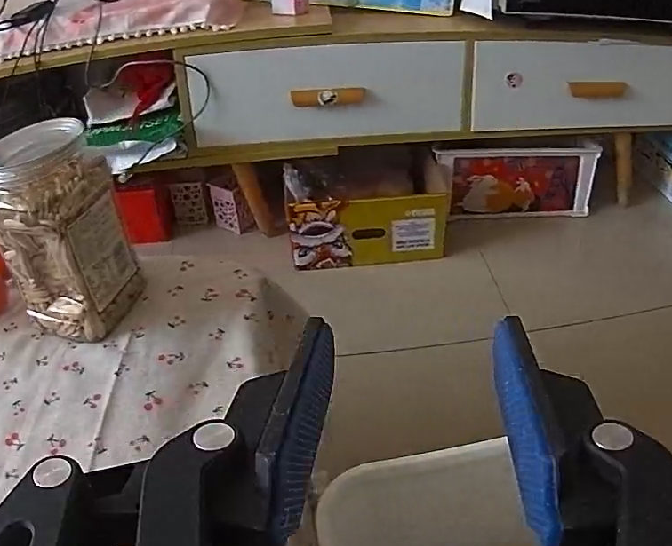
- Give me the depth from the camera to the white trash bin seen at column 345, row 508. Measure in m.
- 0.356 m.
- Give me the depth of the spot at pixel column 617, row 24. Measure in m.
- 0.822 m.
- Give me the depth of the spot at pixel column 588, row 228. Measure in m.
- 1.031 m.
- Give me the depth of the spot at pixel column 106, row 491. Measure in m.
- 0.079 m.
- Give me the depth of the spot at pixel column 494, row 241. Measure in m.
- 1.024 m.
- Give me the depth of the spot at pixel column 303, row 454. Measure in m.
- 0.088 m.
